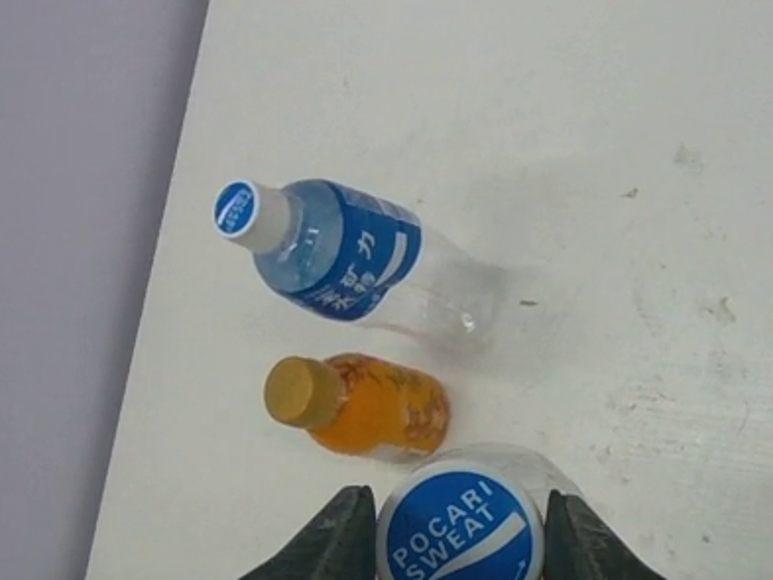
Operator: If I put my fingers on the left side of the blue-and-white cap at <237, 211>, from the camera's view, are they between the blue-and-white cap at <237, 211> and the orange bottle at <372, 407>?
Robot: no
Operator: In a pixel editor, which arrow, left or right, would you hold to drag a marker placed on the blue-and-white cap at <237, 211> over to the orange bottle at <372, 407>?
Robot: right
Operator: After applying np.flipud to the image, which would appear lower, the orange bottle at <372, 407> or the blue bottle at <347, 254>?
Robot: the blue bottle
